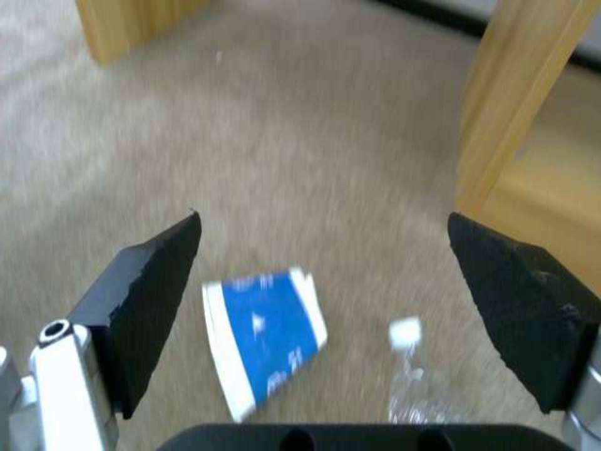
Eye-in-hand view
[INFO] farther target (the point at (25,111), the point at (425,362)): point at (25,111)
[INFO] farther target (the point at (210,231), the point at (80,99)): point at (80,99)
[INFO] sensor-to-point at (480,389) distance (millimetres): 374
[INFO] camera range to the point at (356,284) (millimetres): 430
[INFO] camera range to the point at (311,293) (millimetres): 377
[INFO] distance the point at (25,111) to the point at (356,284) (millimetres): 550
